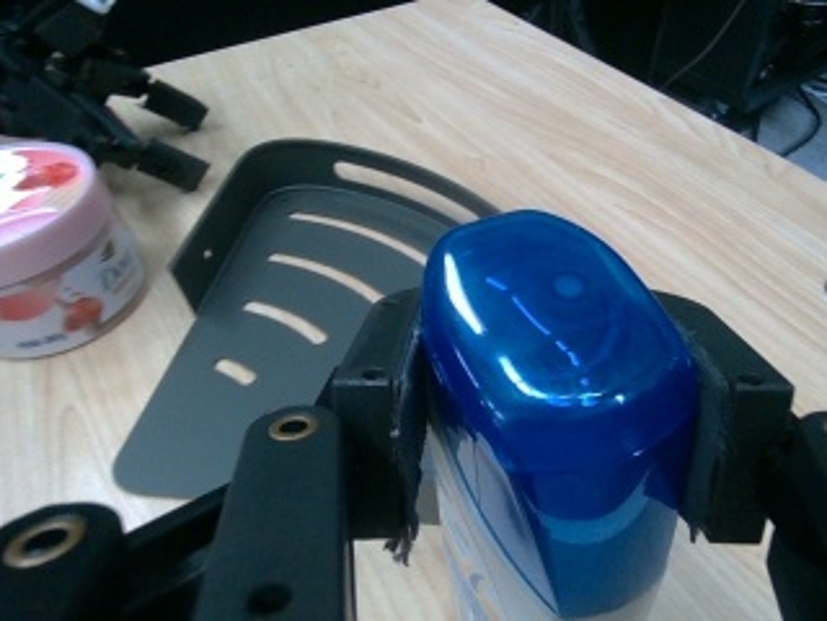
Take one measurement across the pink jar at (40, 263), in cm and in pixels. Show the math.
Physical span ≈ 11.3 cm
Edge pixels: (40, 143), (40, 355)
Span in pixels = 355 - 143 = 212 px
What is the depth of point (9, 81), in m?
0.322
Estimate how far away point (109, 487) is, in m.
0.245
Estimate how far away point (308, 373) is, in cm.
28.6
